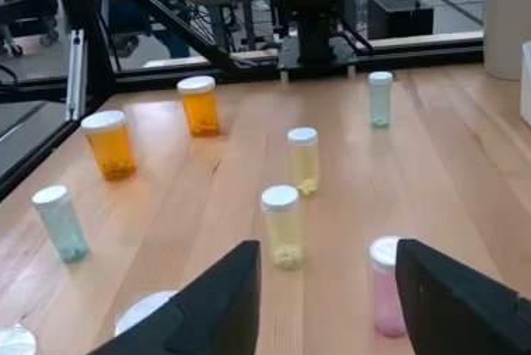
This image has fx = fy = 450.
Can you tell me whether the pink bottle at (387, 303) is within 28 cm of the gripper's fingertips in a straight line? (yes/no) yes
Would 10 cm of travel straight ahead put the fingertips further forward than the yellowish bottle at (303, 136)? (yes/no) no
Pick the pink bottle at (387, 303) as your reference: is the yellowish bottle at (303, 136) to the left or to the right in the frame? left
